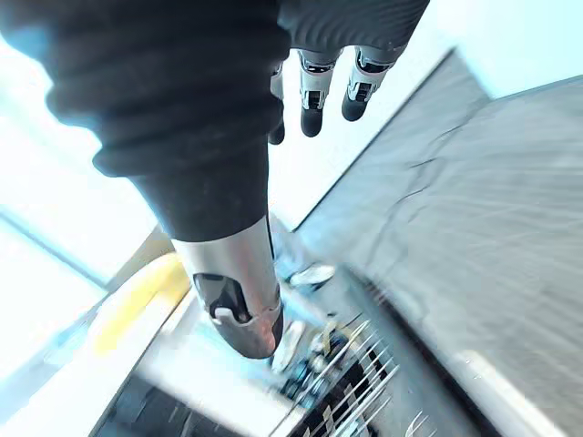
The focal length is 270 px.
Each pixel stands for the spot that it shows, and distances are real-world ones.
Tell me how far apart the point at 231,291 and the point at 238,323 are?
20 millimetres

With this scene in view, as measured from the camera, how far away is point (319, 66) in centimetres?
13.1

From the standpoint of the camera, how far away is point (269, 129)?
0.06 metres

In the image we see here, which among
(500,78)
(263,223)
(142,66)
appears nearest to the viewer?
(142,66)

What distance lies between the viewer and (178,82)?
0.154ft

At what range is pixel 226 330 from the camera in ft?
0.37

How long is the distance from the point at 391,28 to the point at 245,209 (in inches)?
2.20

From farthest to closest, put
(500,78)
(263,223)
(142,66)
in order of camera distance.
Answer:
(500,78) → (263,223) → (142,66)

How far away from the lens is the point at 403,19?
0.06 m

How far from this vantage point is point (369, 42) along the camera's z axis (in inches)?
2.78

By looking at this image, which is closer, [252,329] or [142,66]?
[142,66]

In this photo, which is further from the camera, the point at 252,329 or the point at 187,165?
the point at 252,329

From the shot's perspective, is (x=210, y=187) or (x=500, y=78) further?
(x=500, y=78)

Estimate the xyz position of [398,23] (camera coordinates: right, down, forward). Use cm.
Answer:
(2.6, -4.8, 6.5)

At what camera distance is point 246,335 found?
116 millimetres

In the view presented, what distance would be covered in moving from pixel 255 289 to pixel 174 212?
1.76 inches

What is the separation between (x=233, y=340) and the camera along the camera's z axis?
0.12 metres

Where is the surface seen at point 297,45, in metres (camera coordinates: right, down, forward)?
(0.003, -0.044, 0.067)

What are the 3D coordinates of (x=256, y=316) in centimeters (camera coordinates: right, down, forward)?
(-1.2, 3.5, 11.0)

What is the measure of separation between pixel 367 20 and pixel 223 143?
44 millimetres

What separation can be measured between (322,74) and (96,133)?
0.14 m

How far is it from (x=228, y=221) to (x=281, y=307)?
92 mm

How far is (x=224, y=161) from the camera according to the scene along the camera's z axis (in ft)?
0.20
